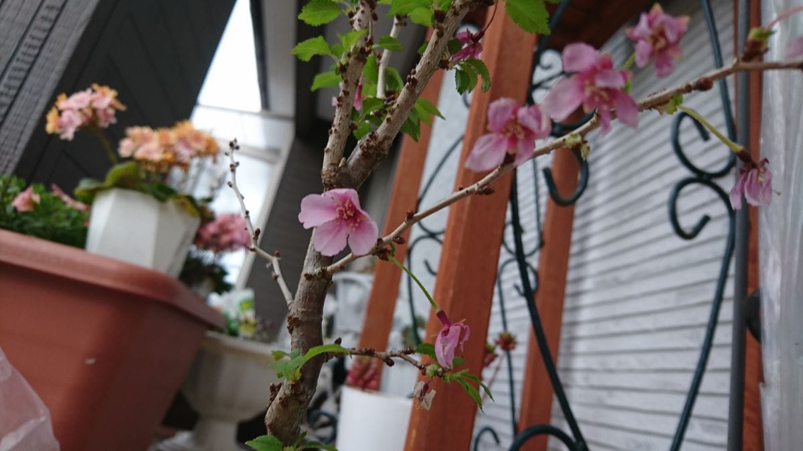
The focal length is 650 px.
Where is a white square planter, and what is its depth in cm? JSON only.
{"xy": [140, 230], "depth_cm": 75.1}
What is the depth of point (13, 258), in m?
0.588
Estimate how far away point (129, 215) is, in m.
0.747
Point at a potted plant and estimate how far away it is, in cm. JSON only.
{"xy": [136, 182], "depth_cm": 75.8}
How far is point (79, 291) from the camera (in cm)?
61.7
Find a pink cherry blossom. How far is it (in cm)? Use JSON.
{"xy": [591, 88], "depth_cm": 29.9}
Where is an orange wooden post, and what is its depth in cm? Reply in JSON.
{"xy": [391, 220], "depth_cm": 94.7}
